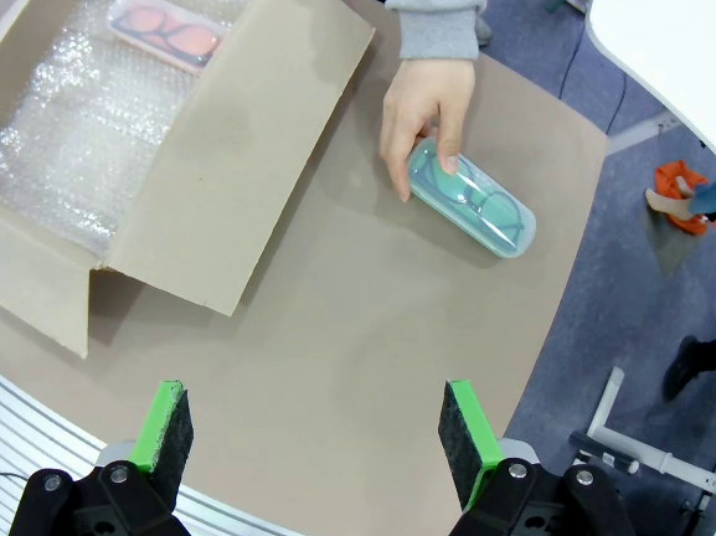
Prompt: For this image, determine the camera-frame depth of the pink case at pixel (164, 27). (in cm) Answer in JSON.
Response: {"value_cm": 41.5}

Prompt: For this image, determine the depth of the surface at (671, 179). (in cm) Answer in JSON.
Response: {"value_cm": 155.5}

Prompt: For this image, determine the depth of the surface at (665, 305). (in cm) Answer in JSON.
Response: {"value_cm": 155.2}

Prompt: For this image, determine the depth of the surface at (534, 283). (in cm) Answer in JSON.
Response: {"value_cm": 48.9}

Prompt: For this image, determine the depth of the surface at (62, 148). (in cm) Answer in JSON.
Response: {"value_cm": 40.9}

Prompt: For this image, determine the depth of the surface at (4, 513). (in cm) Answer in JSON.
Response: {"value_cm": 49.6}

